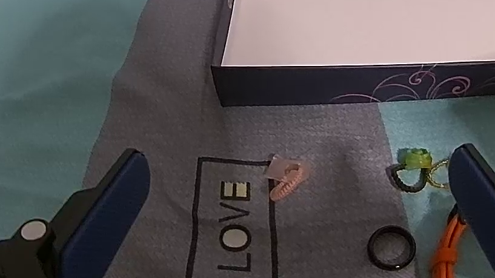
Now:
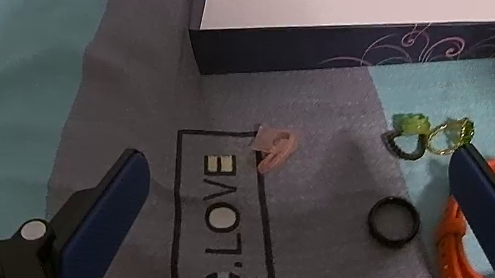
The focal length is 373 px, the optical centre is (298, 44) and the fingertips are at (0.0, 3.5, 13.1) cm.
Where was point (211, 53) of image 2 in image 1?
[231, 87]
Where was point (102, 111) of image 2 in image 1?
[129, 134]
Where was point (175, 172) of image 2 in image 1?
[194, 195]
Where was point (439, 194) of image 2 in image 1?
[436, 225]
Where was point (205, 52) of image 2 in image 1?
[225, 86]
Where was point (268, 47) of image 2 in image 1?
[285, 83]
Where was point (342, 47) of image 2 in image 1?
[353, 85]
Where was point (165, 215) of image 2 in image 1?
[183, 233]
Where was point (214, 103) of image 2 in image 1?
[232, 133]
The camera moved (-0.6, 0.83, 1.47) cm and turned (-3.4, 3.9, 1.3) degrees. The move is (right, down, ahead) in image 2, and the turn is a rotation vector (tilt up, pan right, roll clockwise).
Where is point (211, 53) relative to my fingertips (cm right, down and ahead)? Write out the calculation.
Match in image 1: (231, 87)
Lens distortion: small
Corrected for the turn = (231, 87) rotated by (3.4, -3.9, -1.3) degrees = (206, 67)
Parallax in y = 67 - 53 = 14 px
Pixels from centre = 67 - 44 = 23 px
Depth = (focal length * move down - pixels from centre * move ahead) / parallax = (373 * 0.83 - 23 * 1.47) / 14 = (309.59 - 33.81) / 14 = 275.78 / 14 = 19.7 cm
Right of the camera = (x - centre x) * depth / focal length = (211 - 298) * 19.7 / 373 = -4.6 cm
Down from the camera = (y - centre y) * depth / focal length = (53 - 44) * 19.7 / 373 = 0.5 cm
Offset = (right, down, depth) - fingertips = (-4.6, 0.5, 19.7) - (0.0, 3.5, 13.1) = (-4.6, -3.0, 6.6) cm
Between the fingers? no
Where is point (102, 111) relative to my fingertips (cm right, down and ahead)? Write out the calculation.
Match in image 1: (129, 134)
Lens distortion: too large to triangulate
Depth by eye ≈ 17.8 cm
Right of the camera ≈ -10.5 cm
Down from the camera ≈ 3.6 cm
Offset = (right, down, depth) - fingertips = (-10.5, 3.6, 17.8) - (0.0, 3.5, 13.1) = (-10.5, 0.1, 4.7) cm
Between the fingers? no
